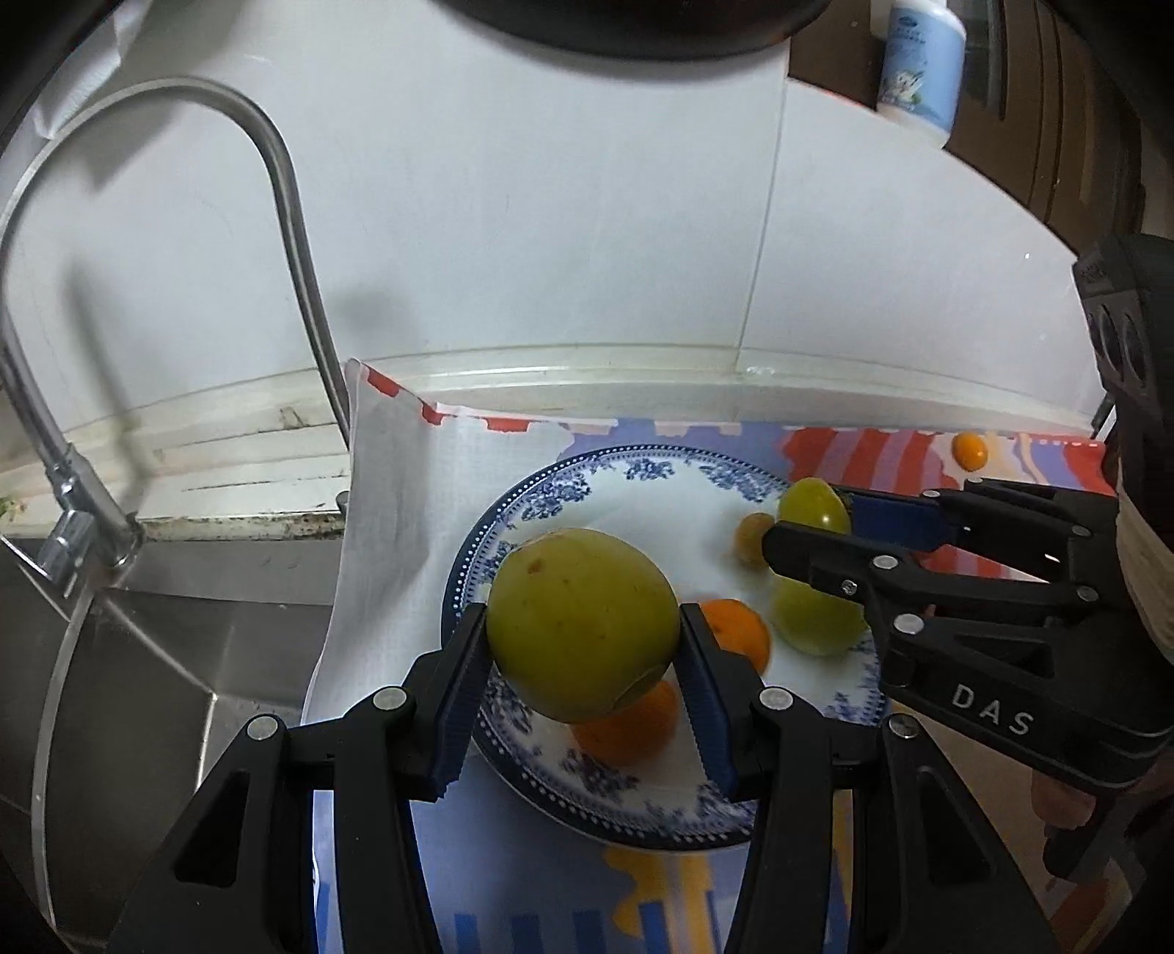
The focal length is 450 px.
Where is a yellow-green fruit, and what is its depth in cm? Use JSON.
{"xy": [585, 617], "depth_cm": 9.0}
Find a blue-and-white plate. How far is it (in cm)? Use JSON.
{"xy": [679, 505], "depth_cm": 25.0}
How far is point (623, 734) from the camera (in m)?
0.143
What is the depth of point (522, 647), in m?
0.091
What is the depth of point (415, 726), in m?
0.070
